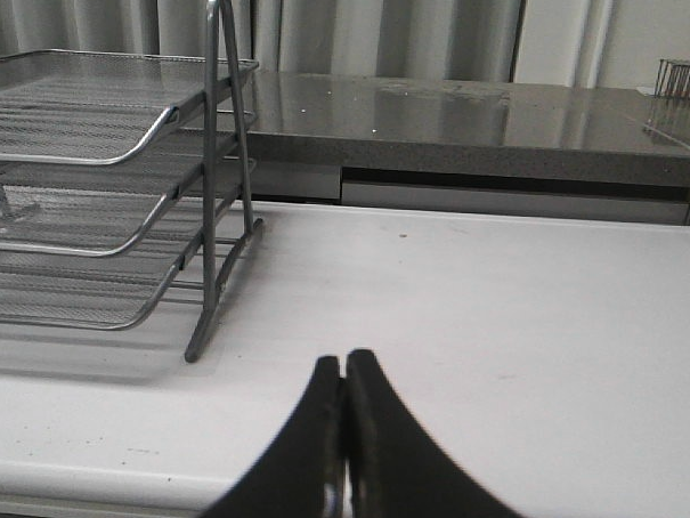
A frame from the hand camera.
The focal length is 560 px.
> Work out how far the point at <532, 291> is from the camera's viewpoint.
54.8 cm
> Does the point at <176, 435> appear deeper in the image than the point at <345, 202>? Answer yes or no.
no
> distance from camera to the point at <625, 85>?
117.5 cm
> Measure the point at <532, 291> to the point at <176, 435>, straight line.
35.3 cm
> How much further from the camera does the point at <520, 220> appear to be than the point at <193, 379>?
29.8 cm
